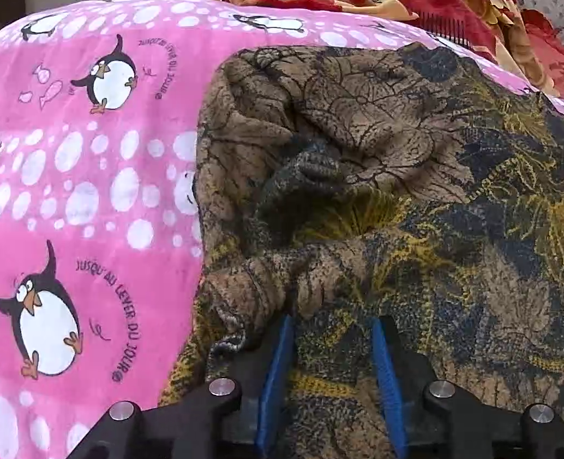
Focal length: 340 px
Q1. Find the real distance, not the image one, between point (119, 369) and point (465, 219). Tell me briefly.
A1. Around 0.158 m.

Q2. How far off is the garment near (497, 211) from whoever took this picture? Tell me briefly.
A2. It's about 0.139 m away.

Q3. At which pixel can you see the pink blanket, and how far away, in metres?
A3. (60, 177), 0.146 m

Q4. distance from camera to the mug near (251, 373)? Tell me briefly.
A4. This image doesn't seem to have a mug in it.

